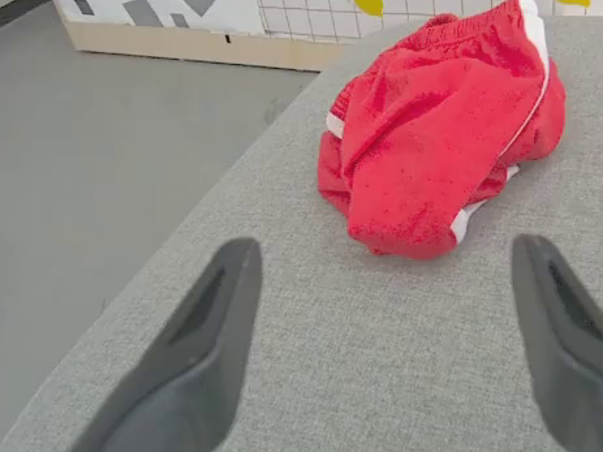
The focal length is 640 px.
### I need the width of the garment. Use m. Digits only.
0.097

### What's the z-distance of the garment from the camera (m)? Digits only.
0.297

